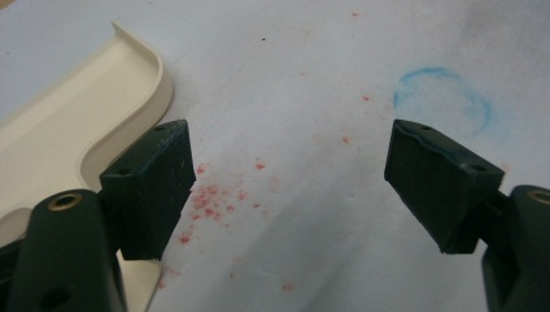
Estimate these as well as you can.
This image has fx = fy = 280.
### What's the distance to the dustpan @ [64, 130] from the camera position in cm? Digits only.
18.3

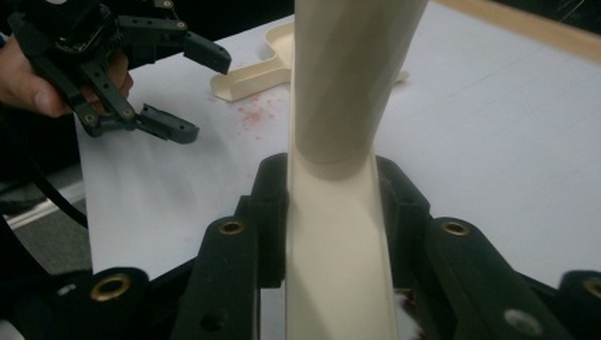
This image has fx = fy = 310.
### What's the distance to the handle @ [340, 142] from the camera position in cm? Digits only.
8.5

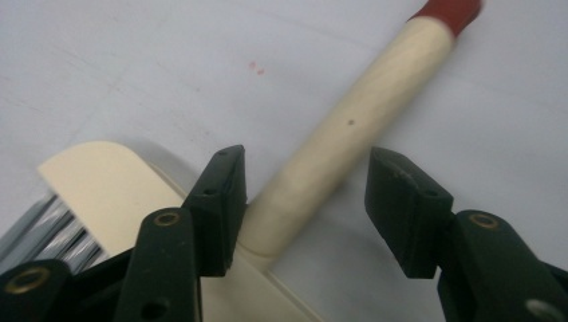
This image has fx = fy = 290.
### What's the distance to the brush handle @ [348, 134] from the camera position in cm? Digits only.
12.1

